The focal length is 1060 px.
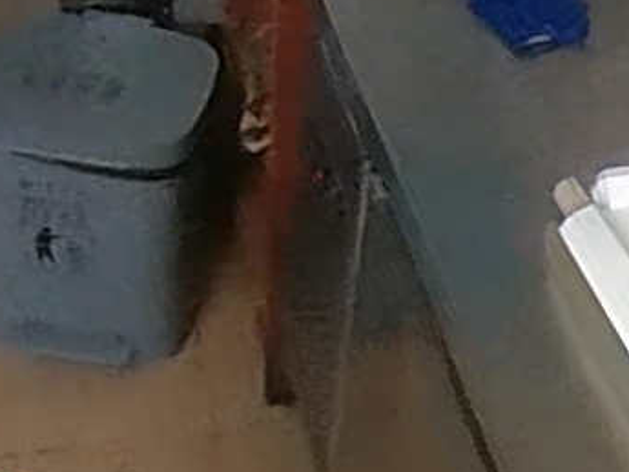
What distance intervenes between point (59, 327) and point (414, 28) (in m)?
0.744

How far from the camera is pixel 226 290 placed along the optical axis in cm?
159.5

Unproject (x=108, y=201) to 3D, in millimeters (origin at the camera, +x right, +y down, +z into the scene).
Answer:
(-285, -49, 1493)

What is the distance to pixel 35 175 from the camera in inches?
57.30

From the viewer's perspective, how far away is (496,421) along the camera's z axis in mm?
1005

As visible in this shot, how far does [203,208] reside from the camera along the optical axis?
4.936ft

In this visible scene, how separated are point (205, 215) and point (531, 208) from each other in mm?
459

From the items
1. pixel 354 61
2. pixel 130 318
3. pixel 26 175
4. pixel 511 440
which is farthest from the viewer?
pixel 130 318

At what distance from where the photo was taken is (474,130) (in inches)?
53.79

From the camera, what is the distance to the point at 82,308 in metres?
1.622

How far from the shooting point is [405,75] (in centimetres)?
132.4

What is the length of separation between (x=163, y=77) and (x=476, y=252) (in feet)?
1.724

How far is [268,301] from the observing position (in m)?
1.591

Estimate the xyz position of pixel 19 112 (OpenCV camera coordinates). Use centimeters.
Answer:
(-38.4, -16.3, 140.3)

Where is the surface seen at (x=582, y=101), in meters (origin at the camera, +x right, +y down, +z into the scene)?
(0.347, -0.174, 1.343)

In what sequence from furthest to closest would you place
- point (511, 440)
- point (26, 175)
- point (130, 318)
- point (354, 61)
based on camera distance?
point (130, 318) > point (26, 175) > point (354, 61) > point (511, 440)

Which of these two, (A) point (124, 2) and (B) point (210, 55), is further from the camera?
(A) point (124, 2)

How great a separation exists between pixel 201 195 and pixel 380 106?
28.8 cm

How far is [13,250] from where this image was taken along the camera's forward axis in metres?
1.543

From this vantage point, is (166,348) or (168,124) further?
(166,348)

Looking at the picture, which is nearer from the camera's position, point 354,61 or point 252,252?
point 354,61

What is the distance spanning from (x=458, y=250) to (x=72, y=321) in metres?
0.597

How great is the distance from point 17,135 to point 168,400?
1.641 feet
